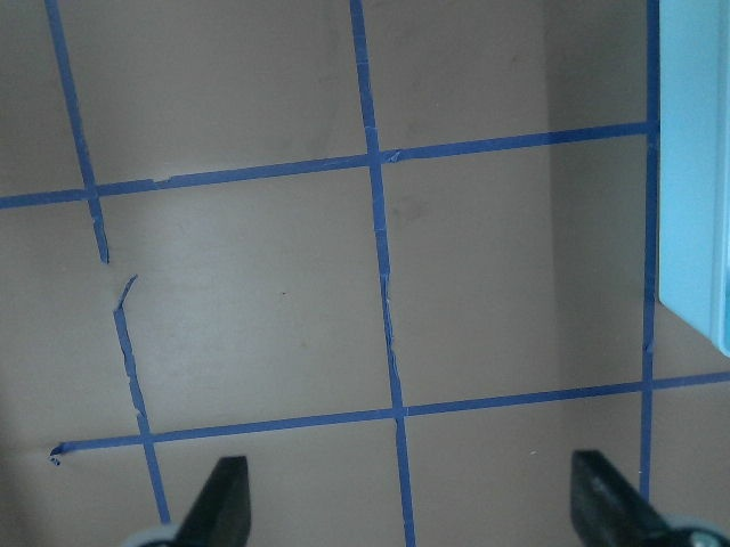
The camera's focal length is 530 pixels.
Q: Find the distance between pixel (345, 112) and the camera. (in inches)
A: 17.6in.
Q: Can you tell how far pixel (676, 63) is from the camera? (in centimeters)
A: 41.1cm.
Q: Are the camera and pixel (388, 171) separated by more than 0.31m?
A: Yes.
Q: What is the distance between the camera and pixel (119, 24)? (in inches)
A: 16.8in.
